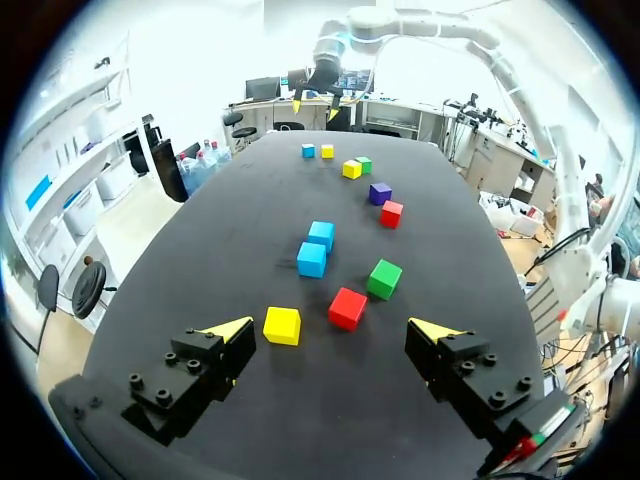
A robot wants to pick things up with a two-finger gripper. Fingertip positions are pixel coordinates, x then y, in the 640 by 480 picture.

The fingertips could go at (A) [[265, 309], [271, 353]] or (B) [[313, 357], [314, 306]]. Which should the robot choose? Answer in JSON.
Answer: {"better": "A", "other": "misses"}

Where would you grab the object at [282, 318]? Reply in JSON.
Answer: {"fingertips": [[260, 327], [309, 331]]}

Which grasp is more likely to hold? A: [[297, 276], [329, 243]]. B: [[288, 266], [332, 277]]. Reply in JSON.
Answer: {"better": "B", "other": "blocked"}

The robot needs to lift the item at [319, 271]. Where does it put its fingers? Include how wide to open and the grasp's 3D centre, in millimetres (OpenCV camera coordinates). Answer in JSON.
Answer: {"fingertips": [[293, 261], [332, 267]], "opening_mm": 53, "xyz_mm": [-22, 26, 271]}

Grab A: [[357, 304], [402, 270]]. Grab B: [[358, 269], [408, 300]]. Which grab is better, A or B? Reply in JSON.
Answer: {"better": "B", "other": "blocked"}

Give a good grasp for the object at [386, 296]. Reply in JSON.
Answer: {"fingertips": [[365, 274], [401, 293]]}

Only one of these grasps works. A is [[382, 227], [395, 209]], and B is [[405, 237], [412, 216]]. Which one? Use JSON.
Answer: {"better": "A", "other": "misses"}

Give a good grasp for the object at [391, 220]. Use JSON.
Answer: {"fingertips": [[376, 213], [404, 223]]}

